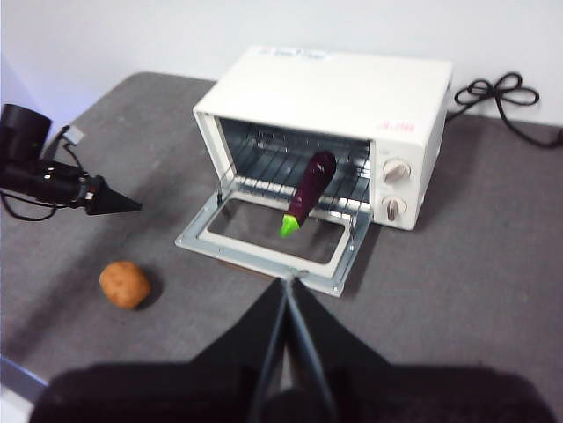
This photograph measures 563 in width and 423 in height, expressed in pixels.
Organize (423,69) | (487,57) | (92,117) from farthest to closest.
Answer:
1. (92,117)
2. (487,57)
3. (423,69)

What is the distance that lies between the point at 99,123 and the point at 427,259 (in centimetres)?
83.5

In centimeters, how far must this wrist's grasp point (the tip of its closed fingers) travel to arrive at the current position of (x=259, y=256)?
49.6

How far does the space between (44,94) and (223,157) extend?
1140 millimetres

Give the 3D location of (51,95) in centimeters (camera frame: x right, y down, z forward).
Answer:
(-86.0, -41.5, 144.4)

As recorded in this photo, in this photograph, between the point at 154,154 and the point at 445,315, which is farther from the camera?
the point at 154,154

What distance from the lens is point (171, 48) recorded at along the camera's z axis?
1054 millimetres

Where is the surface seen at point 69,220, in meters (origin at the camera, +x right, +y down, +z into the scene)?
(-0.429, 0.021, 0.779)

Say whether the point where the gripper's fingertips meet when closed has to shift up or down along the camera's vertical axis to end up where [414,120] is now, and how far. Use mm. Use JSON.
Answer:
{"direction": "up", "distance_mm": 146}

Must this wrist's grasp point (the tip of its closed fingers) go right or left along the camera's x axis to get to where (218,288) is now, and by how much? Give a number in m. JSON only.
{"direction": "left", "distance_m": 0.113}

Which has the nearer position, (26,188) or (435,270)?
(26,188)

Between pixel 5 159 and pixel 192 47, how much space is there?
61.8cm

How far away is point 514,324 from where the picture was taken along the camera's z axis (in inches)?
21.18

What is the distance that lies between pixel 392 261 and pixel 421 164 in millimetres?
177

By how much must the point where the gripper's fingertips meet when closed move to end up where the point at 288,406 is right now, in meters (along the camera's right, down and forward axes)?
(0.000, 0.068, 0.057)

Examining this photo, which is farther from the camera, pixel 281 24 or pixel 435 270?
pixel 281 24

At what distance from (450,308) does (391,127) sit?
0.883ft

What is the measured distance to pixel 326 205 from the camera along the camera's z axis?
2.206 feet

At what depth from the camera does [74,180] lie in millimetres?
578

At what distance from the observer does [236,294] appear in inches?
24.72

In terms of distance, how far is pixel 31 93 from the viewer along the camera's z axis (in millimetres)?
1493

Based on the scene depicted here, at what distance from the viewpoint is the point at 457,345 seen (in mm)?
531

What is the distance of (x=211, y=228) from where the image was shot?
723 millimetres

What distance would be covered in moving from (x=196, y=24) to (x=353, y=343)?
102.7 cm

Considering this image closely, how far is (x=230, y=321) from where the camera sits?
0.60 meters

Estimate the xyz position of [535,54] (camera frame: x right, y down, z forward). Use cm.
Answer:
(43.9, -27.8, 70.8)

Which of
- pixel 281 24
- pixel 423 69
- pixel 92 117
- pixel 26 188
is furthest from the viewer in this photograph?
pixel 92 117
